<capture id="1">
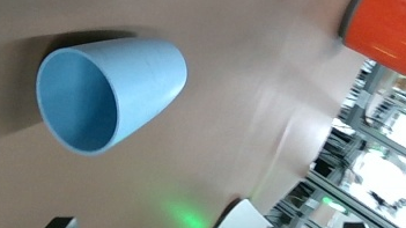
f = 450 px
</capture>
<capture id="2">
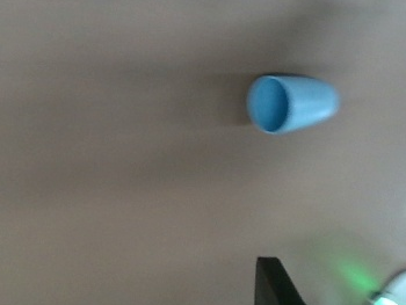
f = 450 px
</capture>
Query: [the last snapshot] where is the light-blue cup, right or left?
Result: right
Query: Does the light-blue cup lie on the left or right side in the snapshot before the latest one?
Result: left
